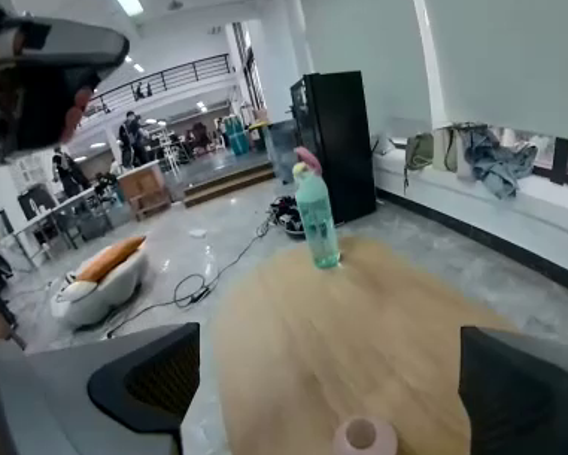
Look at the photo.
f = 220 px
Prompt: Which is nearer to us in this shot, pixel (281, 275) or pixel (430, 288)?
Response: pixel (430, 288)

Prompt: Where along the depth axis is pixel (312, 200), counting from the camera? Measure in m. Digits only.
Response: 0.486

Prompt: Say how far pixel (419, 76) is from pixel (498, 206). Measure in m. Digits only.
Response: 1.052

